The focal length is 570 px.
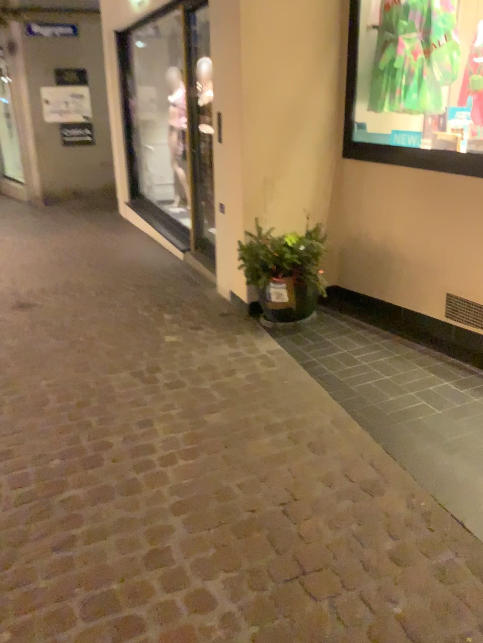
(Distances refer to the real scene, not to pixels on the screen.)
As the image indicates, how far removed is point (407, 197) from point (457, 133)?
44cm

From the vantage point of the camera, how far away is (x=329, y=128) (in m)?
3.70

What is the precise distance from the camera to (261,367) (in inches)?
123

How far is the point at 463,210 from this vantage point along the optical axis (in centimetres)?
293

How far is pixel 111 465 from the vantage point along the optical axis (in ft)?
7.56

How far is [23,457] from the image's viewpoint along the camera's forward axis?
7.85 feet

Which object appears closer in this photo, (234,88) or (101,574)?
(101,574)

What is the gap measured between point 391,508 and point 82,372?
1.90 m

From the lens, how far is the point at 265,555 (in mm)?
1783

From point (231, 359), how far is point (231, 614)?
5.80ft

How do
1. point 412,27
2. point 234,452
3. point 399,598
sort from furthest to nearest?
point 412,27
point 234,452
point 399,598

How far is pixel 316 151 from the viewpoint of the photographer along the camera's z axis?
12.2 feet

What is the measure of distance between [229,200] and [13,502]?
233 cm

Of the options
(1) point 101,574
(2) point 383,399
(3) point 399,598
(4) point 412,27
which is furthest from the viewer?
(4) point 412,27

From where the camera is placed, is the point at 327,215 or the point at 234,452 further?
the point at 327,215

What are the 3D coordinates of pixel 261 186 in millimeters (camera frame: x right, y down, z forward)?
(127, -888, 3710)

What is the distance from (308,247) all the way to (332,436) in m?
1.40

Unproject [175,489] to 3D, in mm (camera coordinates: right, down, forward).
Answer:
(-246, 629, 2134)

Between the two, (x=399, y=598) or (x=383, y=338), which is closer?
(x=399, y=598)

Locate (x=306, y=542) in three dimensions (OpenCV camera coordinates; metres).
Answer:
(0.21, 0.70, 1.82)

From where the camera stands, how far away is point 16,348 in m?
3.63

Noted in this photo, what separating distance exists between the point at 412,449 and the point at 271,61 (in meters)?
2.46

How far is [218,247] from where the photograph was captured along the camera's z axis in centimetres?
398
